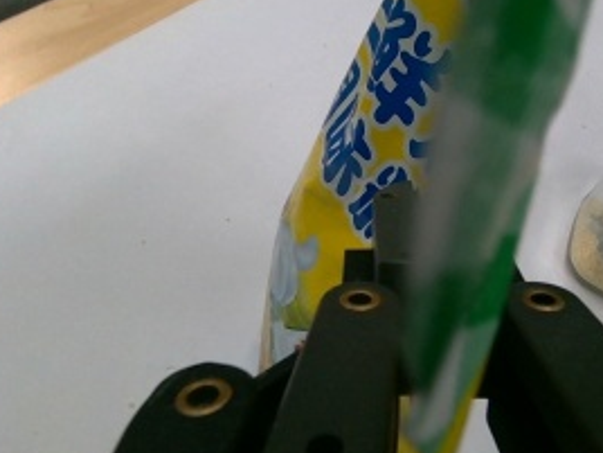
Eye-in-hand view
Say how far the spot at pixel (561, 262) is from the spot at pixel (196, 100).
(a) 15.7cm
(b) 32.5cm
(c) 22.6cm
(c) 22.6cm

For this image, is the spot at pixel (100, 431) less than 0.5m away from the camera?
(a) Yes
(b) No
(a) Yes

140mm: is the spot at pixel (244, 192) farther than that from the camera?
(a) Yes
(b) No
(a) Yes

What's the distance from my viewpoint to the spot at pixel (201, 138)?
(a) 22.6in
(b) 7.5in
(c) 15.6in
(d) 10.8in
(d) 10.8in

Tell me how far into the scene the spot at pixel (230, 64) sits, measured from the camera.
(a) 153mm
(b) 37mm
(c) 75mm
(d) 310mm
(d) 310mm

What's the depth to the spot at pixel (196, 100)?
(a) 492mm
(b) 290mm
(b) 290mm

